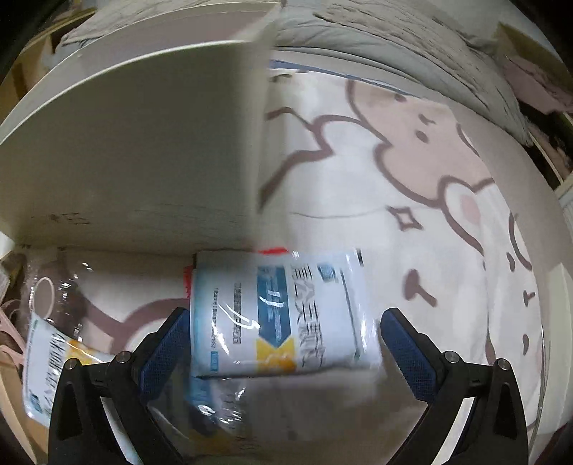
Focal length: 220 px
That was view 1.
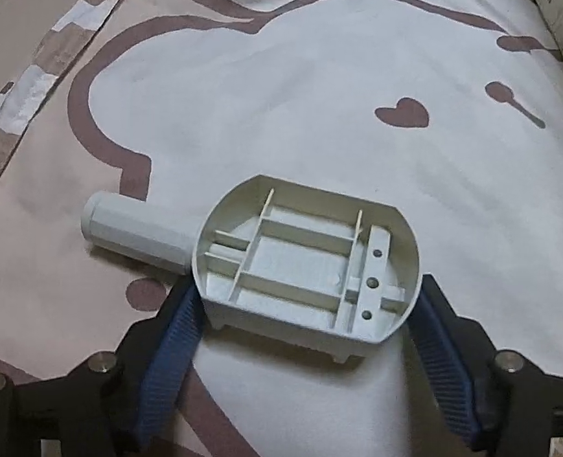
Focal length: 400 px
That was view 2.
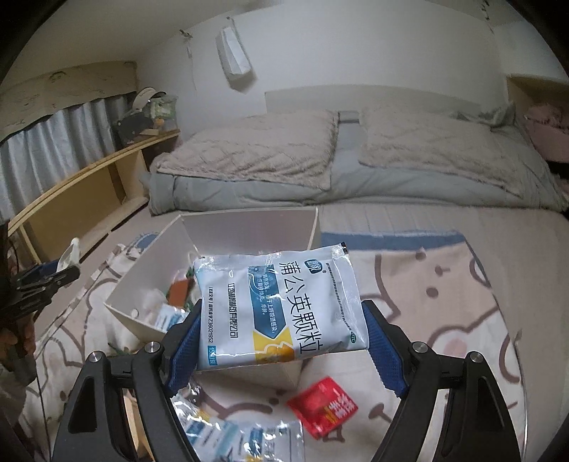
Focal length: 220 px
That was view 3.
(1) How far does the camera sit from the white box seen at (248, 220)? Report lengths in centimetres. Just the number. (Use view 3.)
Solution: 41.3
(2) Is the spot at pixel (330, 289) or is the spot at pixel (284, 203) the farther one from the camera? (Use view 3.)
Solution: spot at pixel (284, 203)
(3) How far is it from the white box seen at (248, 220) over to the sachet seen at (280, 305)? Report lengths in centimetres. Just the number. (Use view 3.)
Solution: 32.3
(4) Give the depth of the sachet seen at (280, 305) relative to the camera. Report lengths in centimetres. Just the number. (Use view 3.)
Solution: 10.6
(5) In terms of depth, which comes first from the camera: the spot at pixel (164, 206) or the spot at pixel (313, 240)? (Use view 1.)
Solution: spot at pixel (164, 206)
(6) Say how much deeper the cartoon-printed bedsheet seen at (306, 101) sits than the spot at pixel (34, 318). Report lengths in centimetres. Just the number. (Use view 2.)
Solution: 5.7
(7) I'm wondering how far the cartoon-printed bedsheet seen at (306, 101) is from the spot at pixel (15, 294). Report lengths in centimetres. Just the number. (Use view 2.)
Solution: 14.5
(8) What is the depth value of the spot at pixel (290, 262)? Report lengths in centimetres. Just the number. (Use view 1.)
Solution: 11.9
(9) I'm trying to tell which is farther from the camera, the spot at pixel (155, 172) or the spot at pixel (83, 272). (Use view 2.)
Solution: spot at pixel (155, 172)
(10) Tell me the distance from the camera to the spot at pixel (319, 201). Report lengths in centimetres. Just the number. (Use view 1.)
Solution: 15.3
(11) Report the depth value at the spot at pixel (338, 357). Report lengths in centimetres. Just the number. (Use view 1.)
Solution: 9.9
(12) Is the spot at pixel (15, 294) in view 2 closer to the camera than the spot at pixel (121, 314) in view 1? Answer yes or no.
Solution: no
